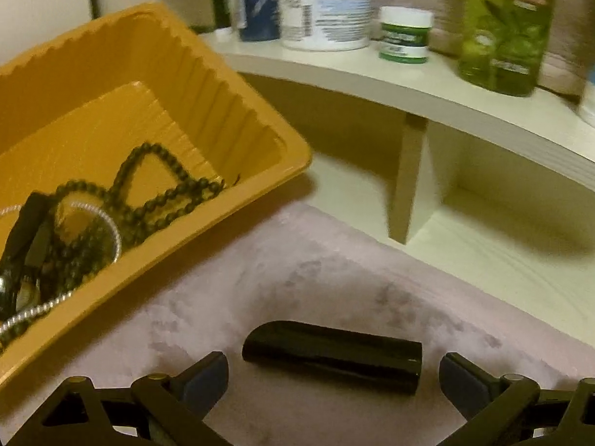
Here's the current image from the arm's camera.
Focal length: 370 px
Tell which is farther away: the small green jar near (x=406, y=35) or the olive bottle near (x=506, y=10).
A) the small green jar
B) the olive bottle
A
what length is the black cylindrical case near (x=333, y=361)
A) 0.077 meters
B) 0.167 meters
A
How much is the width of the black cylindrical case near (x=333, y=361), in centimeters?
2.0 centimeters.
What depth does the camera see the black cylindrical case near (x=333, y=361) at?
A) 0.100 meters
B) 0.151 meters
B
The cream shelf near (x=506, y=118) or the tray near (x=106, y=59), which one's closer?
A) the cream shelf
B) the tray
A
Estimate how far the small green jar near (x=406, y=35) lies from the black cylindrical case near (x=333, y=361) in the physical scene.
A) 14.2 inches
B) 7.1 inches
B
